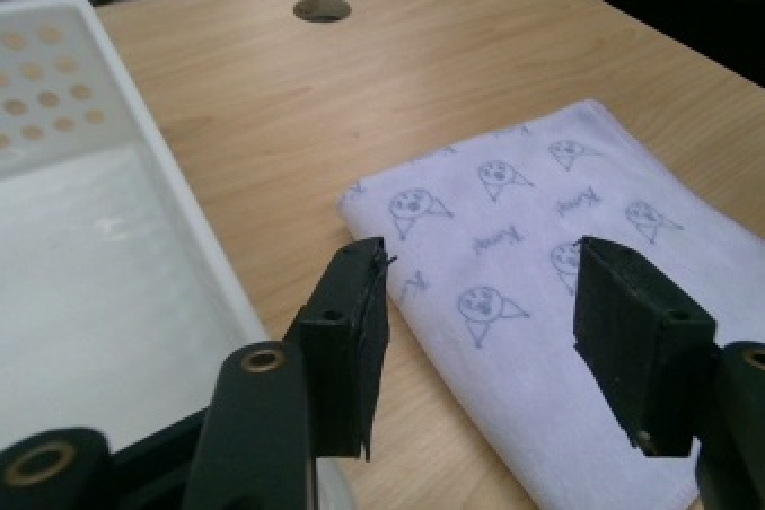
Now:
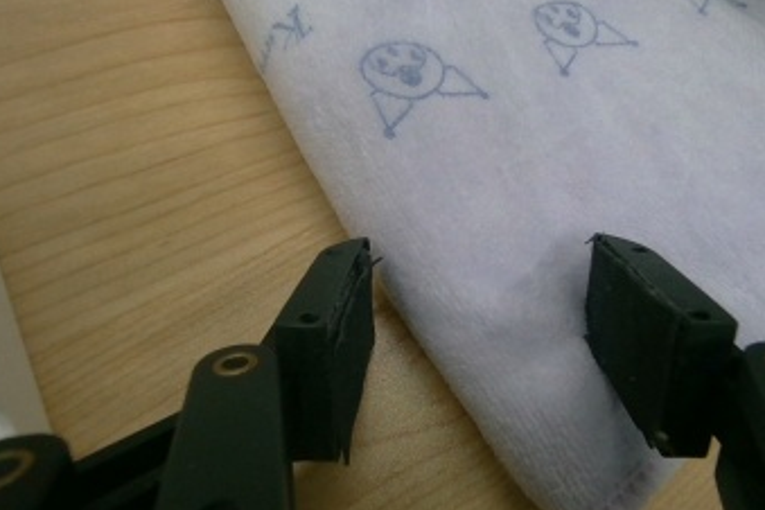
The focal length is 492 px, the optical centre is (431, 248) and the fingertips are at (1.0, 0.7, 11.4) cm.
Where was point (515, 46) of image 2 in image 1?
[542, 279]
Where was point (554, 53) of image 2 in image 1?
[564, 280]
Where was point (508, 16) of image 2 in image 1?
[536, 260]
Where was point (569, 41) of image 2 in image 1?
[573, 271]
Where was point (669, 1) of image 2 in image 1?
[631, 236]
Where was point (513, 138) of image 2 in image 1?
[546, 339]
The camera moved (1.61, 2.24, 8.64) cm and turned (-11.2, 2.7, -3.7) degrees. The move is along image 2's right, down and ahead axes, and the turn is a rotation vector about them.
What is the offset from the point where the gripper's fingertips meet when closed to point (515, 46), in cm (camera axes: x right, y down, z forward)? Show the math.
In image 1: (542, 279)
Lens distortion: small
Corrected for the turn = (542, 279) rotated by (11.2, -2.7, 3.7) degrees = (519, 189)
Parallax in y = 189 − 46 = 143 px
Pixels from centre = 189 − 248 = -59 px
Depth = (focal length × move down − pixels from centre × move ahead) ÷ parallax = (492 × 2.24 − (-59) × 8.64) ÷ 143 = (1102.08 − (-509.76)) ÷ 143 = 1611.84 ÷ 143 = 11.3 cm
Right of the camera = (x − centre x) × depth ÷ focal length = (515 − 431) × 11.3 ÷ 492 = 1.9 cm
Down from the camera = (y − centre y) × depth ÷ focal length = (46 − 248) × 11.3 ÷ 492 = -4.6 cm
From the fingertips = (right, down, depth) − fingertips = (1.9, -4.6, 11.3) − (1.0, 0.7, 11.4) = (0.9, -5.3, -0.1) cm
Between the fingers? no
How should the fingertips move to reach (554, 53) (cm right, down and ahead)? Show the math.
In image 1: (564, 280)
Lens distortion: small
Corrected for the turn = (564, 280) rotated by (11.2, -2.7, 3.7) degrees = (541, 191)
Parallax in y = 191 − 53 = 138 px
Pixels from centre = 191 − 248 = -57 px
Depth = (focal length × move down − pixels from centre × move ahead) ÷ parallax = (492 × 2.24 − (-57) × 8.64) ÷ 138 = (1102.08 − (-492.48)) ÷ 138 = 1594.56 ÷ 138 = 11.6 cm
Right of the camera = (x − centre x) × depth ÷ focal length = (554 − 431) × 11.6 ÷ 492 = 2.9 cm
Down from the camera = (y − centre y) × depth ÷ focal length = (53 − 248) × 11.6 ÷ 492 = -4.6 cm
From the fingertips = (right, down, depth) − fingertips = (2.9, -4.6, 11.6) − (1.0, 0.7, 11.4) = (1.9, -5.3, 0.2) cm
Between the fingers? no
